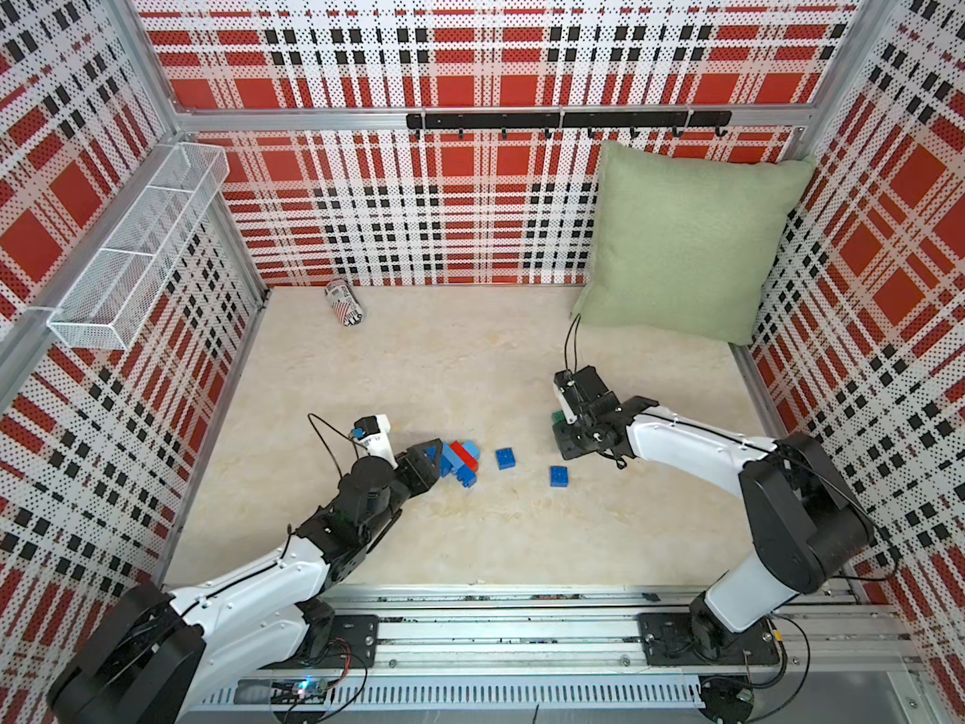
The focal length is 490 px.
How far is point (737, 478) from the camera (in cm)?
47.9
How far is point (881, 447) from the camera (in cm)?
80.1
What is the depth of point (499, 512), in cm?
88.5
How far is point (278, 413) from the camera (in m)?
1.019
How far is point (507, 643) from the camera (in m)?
0.759
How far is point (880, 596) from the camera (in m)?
0.800
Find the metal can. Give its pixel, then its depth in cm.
(341, 295), 118.5 cm
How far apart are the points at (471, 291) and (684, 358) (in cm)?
53.2
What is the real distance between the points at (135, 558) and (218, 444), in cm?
22.9
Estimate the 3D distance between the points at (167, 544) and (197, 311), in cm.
45.0
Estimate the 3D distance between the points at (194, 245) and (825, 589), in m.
1.327
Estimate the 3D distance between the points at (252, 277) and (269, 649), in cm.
86.0
